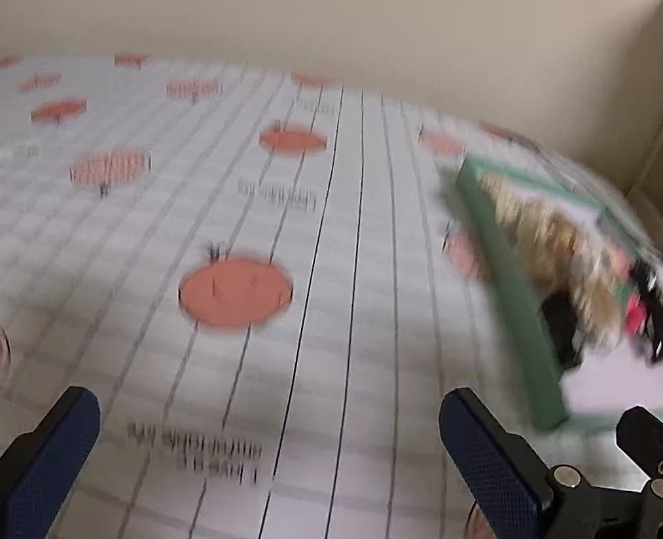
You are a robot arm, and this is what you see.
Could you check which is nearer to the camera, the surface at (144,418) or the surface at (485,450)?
The surface at (485,450)
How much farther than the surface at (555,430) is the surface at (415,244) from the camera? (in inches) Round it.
4 inches
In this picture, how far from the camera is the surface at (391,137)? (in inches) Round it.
18 inches
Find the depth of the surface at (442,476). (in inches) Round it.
7 inches
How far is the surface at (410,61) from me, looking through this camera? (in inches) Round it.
22 inches
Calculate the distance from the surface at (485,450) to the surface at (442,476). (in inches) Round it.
5 inches
